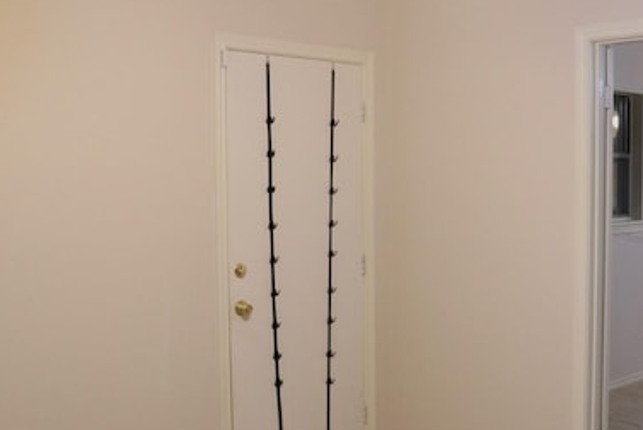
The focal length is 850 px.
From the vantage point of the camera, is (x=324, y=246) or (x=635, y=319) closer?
(x=324, y=246)

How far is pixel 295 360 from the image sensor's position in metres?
3.81

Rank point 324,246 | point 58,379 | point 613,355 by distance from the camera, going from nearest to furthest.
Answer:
point 58,379, point 324,246, point 613,355

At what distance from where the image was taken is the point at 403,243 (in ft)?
13.3

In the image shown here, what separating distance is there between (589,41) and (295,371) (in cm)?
189

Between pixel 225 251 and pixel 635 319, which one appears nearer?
pixel 225 251

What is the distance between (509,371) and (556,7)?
1.56 metres

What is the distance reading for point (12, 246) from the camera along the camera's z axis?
3.04 metres

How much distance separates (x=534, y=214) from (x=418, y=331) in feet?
2.86

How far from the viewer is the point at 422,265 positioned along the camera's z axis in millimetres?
3986

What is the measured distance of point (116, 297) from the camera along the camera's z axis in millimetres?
3278

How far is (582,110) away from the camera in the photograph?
10.9 ft

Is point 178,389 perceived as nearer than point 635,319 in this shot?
Yes

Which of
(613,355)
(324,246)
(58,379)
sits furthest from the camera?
(613,355)

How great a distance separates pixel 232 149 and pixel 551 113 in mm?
1328

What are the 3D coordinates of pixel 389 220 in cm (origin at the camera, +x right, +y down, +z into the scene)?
(33, 3, 411)

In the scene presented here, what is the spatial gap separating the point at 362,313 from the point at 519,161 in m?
1.07

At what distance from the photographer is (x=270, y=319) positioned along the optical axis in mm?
3716

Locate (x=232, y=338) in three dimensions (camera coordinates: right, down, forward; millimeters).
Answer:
(-371, 521, 3598)

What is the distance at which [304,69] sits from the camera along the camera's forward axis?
12.3 ft

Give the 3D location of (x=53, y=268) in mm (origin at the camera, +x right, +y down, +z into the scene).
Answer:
(-958, 194, 3131)

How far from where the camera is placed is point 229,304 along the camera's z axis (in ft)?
11.7

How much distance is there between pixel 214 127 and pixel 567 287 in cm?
159
